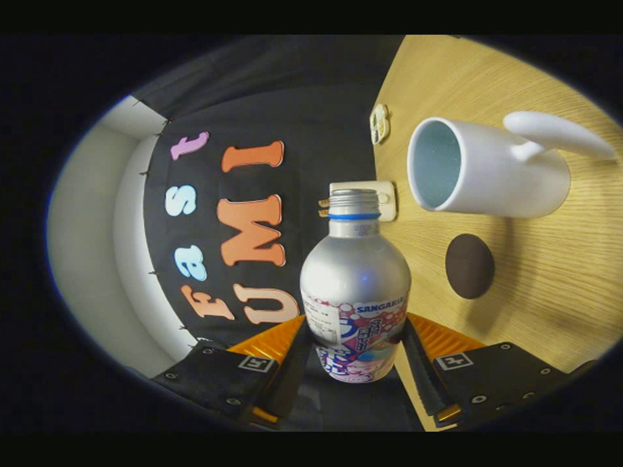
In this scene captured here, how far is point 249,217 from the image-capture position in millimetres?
914

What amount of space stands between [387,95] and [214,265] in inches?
41.37

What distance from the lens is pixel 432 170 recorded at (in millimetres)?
131

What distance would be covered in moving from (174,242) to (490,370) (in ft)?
4.12

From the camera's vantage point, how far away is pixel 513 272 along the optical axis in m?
0.13

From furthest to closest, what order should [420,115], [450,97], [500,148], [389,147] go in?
[389,147] → [420,115] → [450,97] → [500,148]

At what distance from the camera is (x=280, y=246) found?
92.4cm

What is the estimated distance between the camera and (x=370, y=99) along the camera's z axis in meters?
0.72

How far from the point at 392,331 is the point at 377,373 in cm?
5.0

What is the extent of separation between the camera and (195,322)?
108.7cm

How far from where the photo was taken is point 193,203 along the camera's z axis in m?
0.93

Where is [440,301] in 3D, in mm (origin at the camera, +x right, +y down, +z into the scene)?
(211, 131, 288)

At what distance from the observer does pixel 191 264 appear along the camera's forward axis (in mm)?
994

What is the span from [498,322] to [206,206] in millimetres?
1088

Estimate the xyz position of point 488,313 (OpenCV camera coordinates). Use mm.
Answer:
(195, 104, 160)

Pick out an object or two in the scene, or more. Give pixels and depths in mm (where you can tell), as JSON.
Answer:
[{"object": "light wooden table", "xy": [551, 285]}, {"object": "dark brown round coaster", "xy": [469, 266], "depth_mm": 208}, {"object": "long curved handle", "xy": [564, 136]}, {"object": "cream-coloured socket block", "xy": [387, 198], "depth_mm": 480}]

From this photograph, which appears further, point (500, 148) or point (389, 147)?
point (389, 147)

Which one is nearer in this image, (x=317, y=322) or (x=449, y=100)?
(x=317, y=322)
